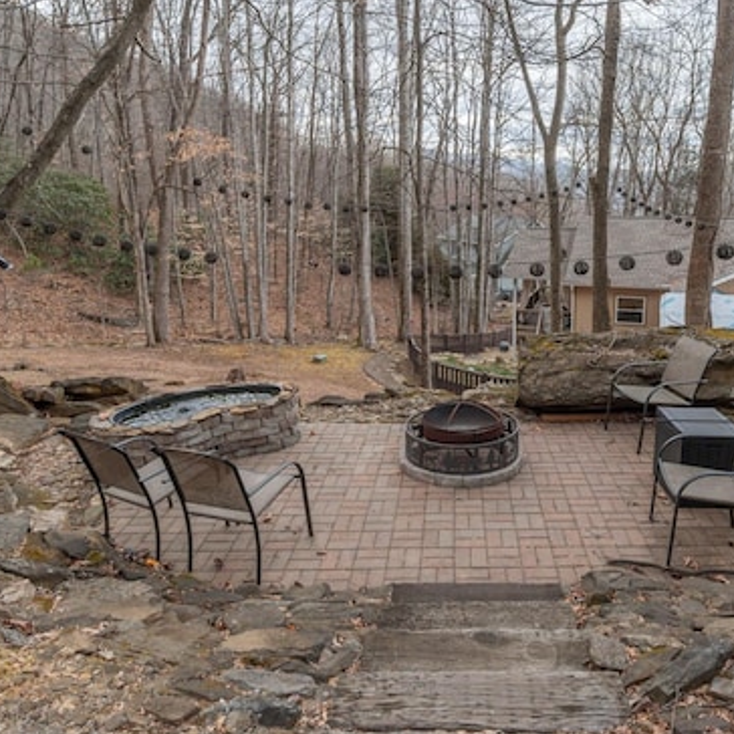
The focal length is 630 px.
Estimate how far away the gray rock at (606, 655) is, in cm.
241.6
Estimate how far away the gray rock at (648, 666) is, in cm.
225.2
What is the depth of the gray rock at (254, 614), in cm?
279.9
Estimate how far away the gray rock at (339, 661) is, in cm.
244.7
